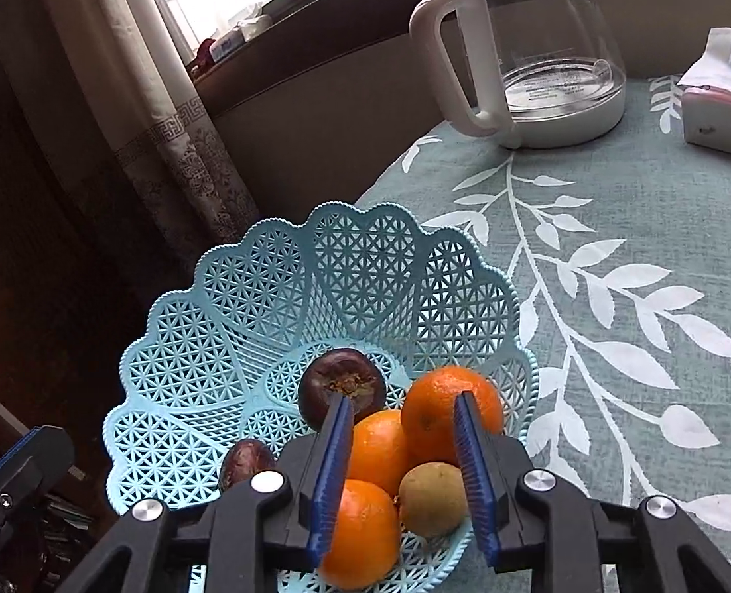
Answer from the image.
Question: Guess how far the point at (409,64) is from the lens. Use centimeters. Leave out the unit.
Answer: 55.4

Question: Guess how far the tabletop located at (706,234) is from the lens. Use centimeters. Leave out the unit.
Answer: 17.5

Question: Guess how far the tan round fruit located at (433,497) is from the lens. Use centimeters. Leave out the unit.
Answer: 12.4

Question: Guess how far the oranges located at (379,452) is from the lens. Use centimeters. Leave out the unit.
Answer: 15.4

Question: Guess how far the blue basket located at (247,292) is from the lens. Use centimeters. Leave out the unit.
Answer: 25.2

